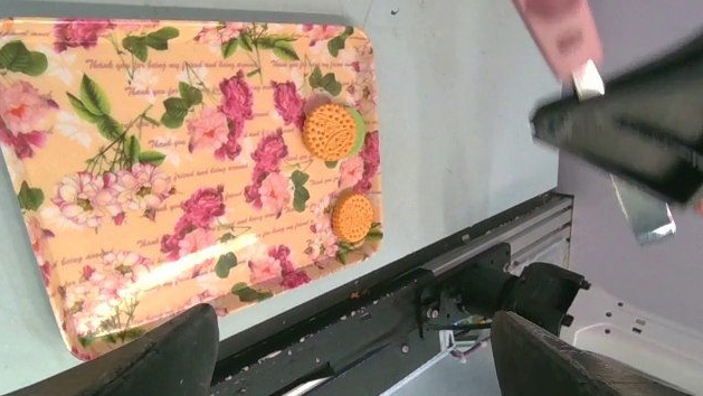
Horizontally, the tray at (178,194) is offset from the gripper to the left.
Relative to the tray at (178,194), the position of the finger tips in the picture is lower.
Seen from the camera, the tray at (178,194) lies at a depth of 35 cm.
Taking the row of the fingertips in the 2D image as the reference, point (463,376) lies below it.
